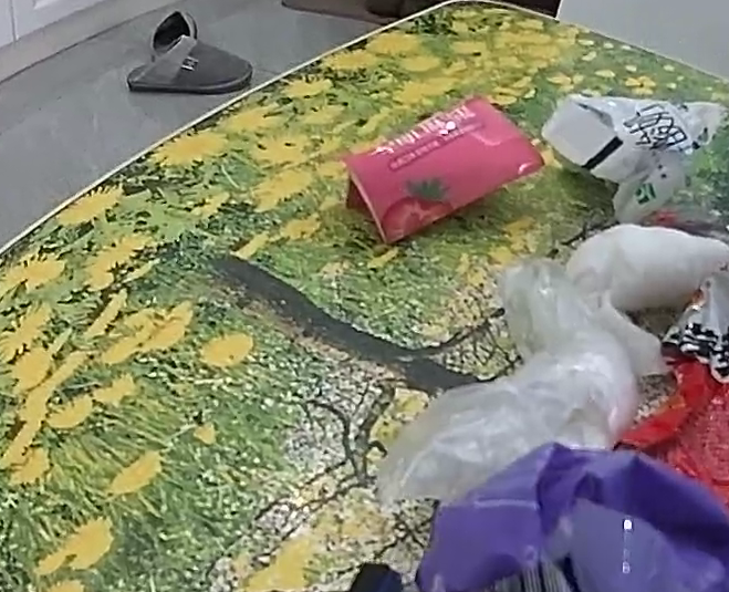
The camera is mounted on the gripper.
> Distance of the surface at (427, 430) from the lens? A rough figure will do. Answer in a sentence.
Seen from the camera, the surface at (427, 430) lies at a depth of 0.15 m.
> I'm trying to figure out if the pink tissue pack at pixel (438, 168) or the flower-print table at pixel (18, 362) is closer to the camera. Which? Answer in a sentence.
Comparing the pink tissue pack at pixel (438, 168) and the flower-print table at pixel (18, 362), the smaller distance from the camera belongs to the flower-print table.
> Could you estimate how far the white bag at pixel (637, 141) is from the camera? A rough figure will do. Answer in a sentence.
In this image, the depth of the white bag at pixel (637, 141) is roughly 0.25 m.
> How far into the scene is the surface at (487, 423), counting from the camera? A rough figure will do. Answer in a sentence.
The estimated depth of the surface at (487, 423) from the camera is 0.15 m.
> How far is the slipper at pixel (189, 58) from me, looking through this camera? A rough figure will do. Answer in a sentence.
The distance between the lens and the slipper at pixel (189, 58) is 1.42 m.
> Let me know the depth of the surface at (212, 583). A rough figure will do. Tell me briefly.
The scene depth at the surface at (212, 583) is 0.15 m.
> How far do you reckon the slipper at pixel (189, 58) is from the white bag at pixel (637, 141)? A rough figure will do. Answer in a sentence.
The vector from the slipper at pixel (189, 58) to the white bag at pixel (637, 141) has a length of 1.36 m.
> Is the surface at (159, 158) more in the foreground than the surface at (152, 541)? Yes or no?
no
